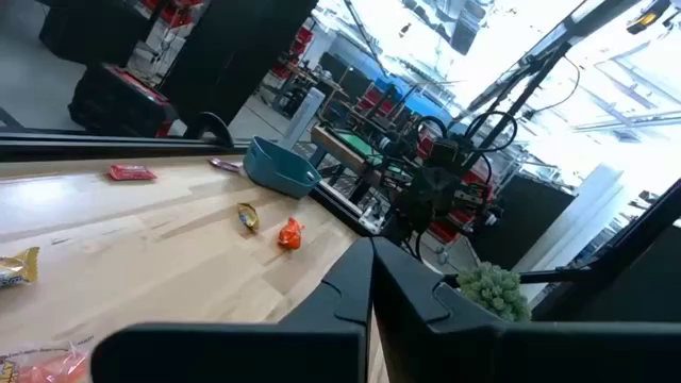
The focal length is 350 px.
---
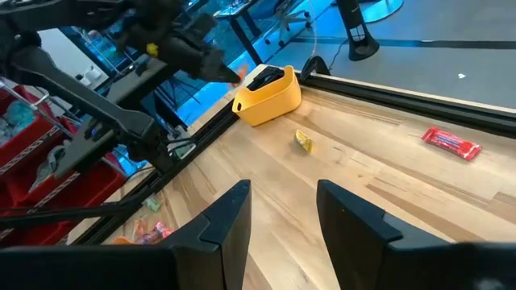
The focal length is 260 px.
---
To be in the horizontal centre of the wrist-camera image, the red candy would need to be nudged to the left.
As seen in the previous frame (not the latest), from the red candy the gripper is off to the right.
